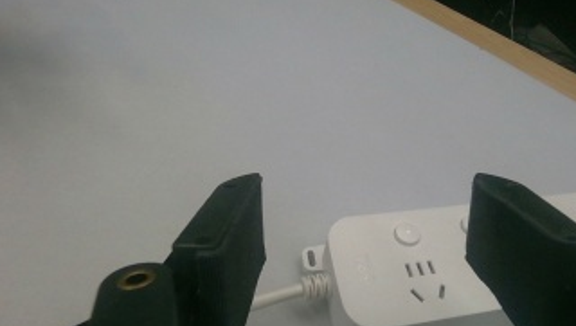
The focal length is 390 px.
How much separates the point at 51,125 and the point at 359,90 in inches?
10.03

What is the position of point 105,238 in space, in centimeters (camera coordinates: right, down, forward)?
(-10.9, 4.6, 24.4)

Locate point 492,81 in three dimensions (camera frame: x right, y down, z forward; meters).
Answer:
(0.209, -0.083, 0.384)

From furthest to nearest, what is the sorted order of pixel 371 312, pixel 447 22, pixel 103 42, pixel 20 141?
1. pixel 447 22
2. pixel 103 42
3. pixel 20 141
4. pixel 371 312

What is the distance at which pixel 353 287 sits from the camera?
0.622 feet

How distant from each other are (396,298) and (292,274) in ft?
0.218

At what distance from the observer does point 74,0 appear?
0.463 meters

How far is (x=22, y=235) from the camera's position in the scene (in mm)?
244

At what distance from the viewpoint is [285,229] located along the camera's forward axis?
0.251 m

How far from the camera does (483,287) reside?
191 mm

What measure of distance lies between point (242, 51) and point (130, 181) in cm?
19.0

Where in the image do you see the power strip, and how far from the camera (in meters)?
[449, 269], 0.198 meters

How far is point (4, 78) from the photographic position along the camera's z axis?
354mm

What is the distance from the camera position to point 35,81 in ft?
1.160

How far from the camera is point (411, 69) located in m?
0.396

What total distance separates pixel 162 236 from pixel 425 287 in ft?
0.513

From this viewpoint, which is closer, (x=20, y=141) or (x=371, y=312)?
(x=371, y=312)

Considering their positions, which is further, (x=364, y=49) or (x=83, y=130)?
(x=364, y=49)
